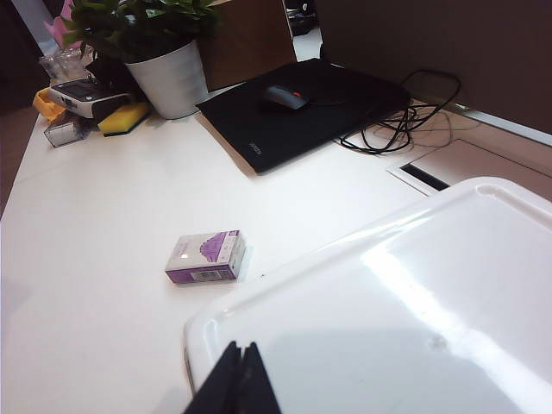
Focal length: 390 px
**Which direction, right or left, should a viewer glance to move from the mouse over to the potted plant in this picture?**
Left.

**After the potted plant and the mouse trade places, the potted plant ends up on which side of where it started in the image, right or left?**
Right.

